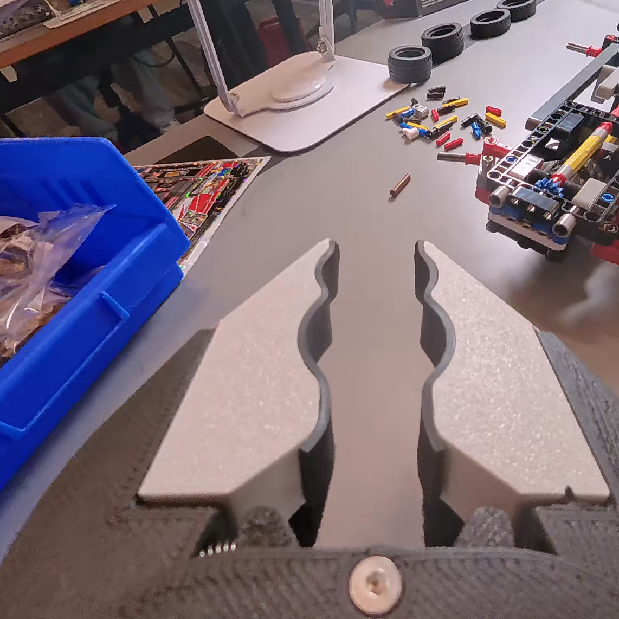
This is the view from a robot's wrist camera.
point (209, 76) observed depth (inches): 91.1
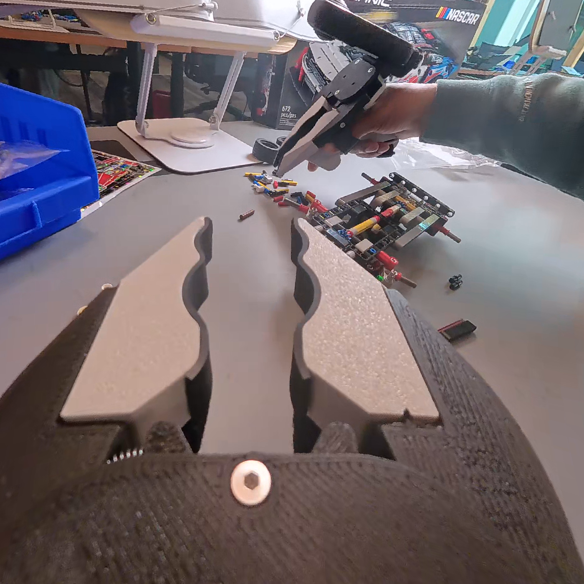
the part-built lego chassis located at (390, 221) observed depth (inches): 12.9
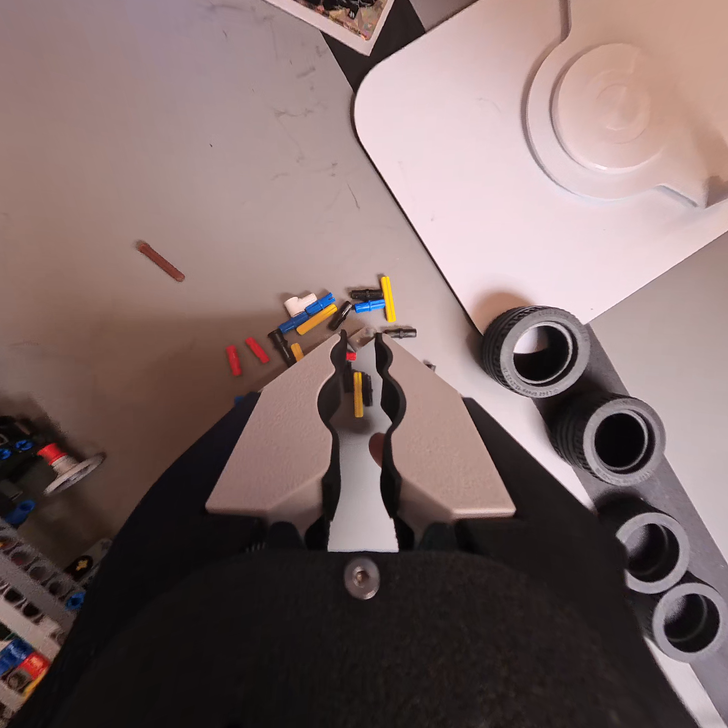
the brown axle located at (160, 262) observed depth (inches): 6.0
